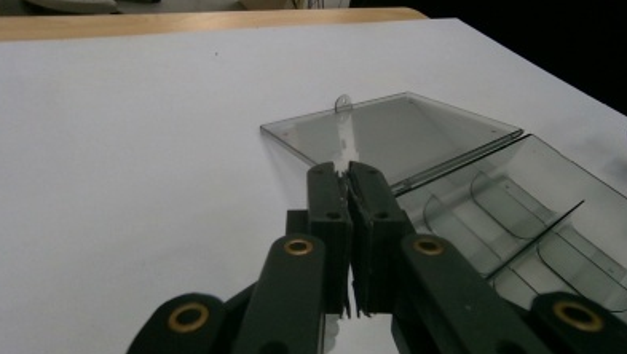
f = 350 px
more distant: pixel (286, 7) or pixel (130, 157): pixel (286, 7)
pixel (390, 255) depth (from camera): 7.8 cm
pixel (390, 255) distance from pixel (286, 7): 178.9 cm
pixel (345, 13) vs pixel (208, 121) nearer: pixel (208, 121)
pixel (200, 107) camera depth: 28.4 cm
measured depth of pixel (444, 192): 26.7 cm
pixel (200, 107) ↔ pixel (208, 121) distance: 2.0 cm
